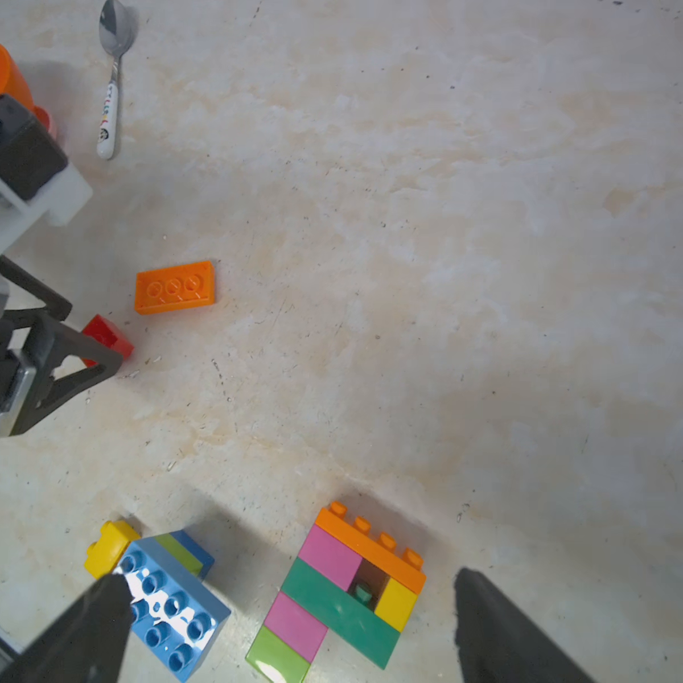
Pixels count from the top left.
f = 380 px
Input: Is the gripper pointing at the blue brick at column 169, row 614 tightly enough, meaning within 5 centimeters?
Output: no
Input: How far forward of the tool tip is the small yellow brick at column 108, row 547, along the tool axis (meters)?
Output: Looks like 0.111 meters.
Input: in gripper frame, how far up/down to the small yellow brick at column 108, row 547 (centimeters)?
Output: It's 12.6 centimeters down.
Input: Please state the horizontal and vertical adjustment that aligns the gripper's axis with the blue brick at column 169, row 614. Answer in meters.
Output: The gripper should go 0.063 meters to the left and 0.102 meters down.
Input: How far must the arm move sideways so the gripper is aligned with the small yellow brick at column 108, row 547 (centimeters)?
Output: Approximately 12.3 centimeters to the left.
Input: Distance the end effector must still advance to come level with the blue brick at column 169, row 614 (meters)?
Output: Still 0.055 meters.
